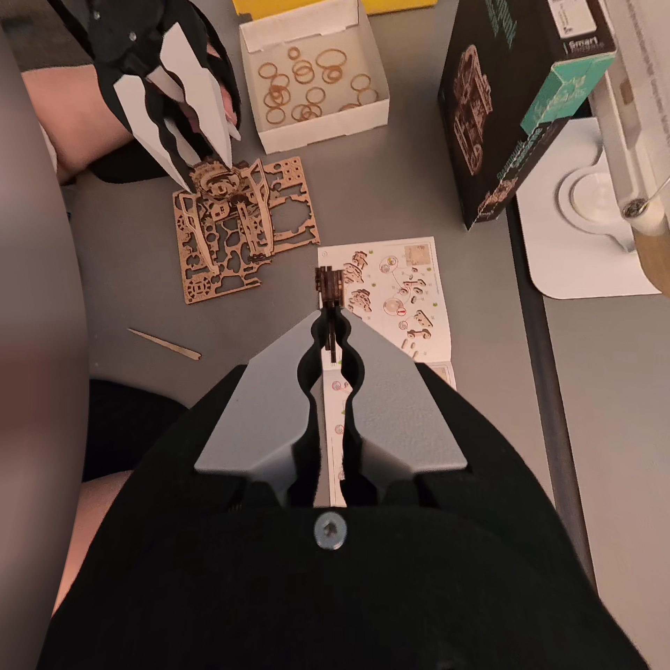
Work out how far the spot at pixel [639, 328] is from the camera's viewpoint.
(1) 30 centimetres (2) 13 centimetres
1
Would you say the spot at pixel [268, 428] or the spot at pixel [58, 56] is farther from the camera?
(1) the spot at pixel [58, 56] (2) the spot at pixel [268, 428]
1
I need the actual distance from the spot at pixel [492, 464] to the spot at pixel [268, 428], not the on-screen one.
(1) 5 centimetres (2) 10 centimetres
1
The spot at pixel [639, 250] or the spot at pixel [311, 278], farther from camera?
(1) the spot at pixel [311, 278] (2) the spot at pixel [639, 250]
1
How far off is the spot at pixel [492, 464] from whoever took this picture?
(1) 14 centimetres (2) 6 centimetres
2
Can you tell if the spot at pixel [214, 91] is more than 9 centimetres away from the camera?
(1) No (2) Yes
2
